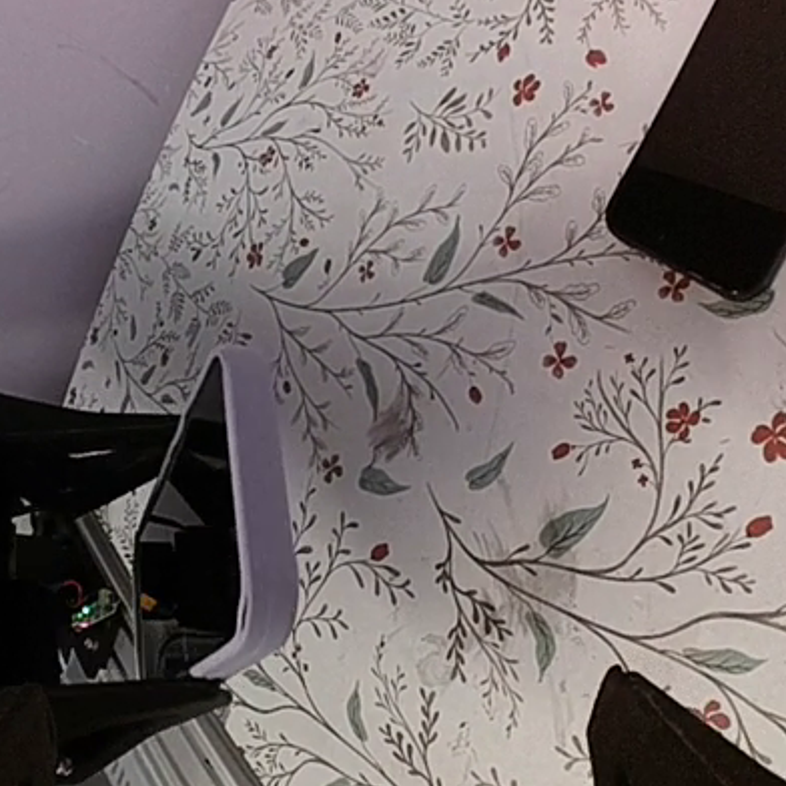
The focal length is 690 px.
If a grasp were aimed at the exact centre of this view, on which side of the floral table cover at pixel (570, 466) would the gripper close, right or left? Left
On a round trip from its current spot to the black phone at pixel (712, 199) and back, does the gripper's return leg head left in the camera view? Yes
